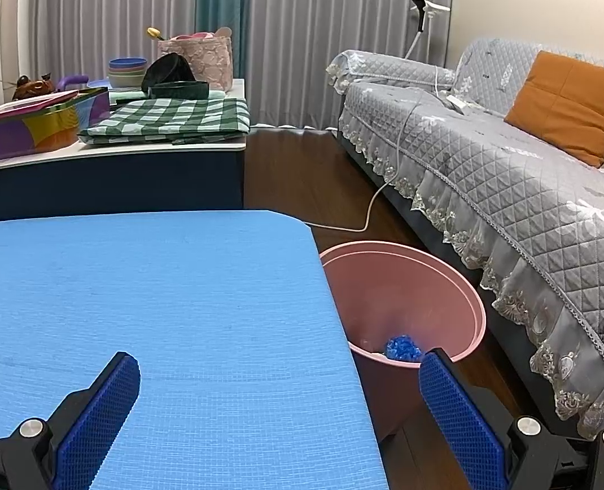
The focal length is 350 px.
In the real scene, the pink bin located at (465, 297) and the grey sofa located at (561, 229) are separated by 9.3 inches, point to point.
The range offset of the point at (347, 91) beyond the point at (314, 480) is 57.6 inches.
The estimated depth of the pink bin located at (465, 297) from the camera is 18.2 inches.
Measured from the camera, the point at (160, 228) sits behind the point at (359, 405) by 7.9 inches.
The grey sofa located at (561, 229) sits 18.8 inches from the camera.
Looking at the point at (478, 94) and the point at (309, 136), the camera sits closer to the point at (478, 94).
The camera sees the point at (506, 387) at a depth of 24.3 inches.
